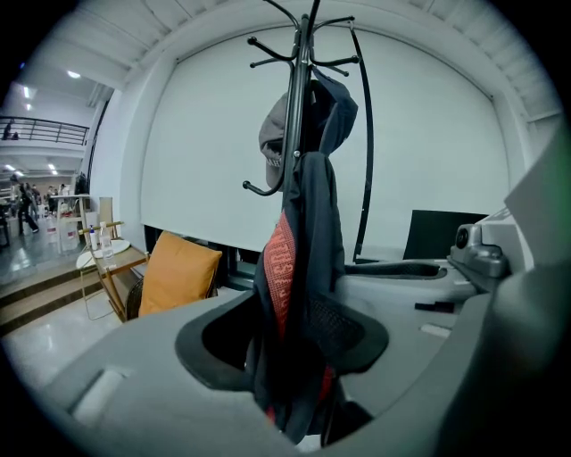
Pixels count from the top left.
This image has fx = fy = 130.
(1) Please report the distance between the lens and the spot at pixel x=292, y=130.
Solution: 9.0 inches
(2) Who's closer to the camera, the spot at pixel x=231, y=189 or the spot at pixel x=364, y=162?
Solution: the spot at pixel x=364, y=162
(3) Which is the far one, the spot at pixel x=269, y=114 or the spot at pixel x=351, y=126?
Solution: the spot at pixel x=269, y=114
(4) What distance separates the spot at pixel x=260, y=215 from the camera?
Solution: 26.2 inches
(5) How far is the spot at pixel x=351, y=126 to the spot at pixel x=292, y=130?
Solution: 4.5 inches
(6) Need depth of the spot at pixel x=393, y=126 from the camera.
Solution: 19.0 inches
